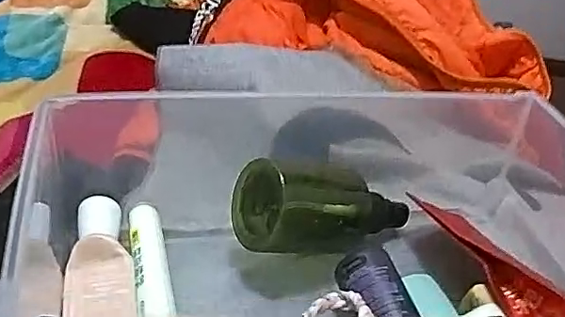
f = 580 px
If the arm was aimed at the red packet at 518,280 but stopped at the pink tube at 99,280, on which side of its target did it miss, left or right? left
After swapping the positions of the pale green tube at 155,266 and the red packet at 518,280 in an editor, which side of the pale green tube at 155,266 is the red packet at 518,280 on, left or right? left
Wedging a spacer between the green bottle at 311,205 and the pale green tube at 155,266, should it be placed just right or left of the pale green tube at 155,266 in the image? right
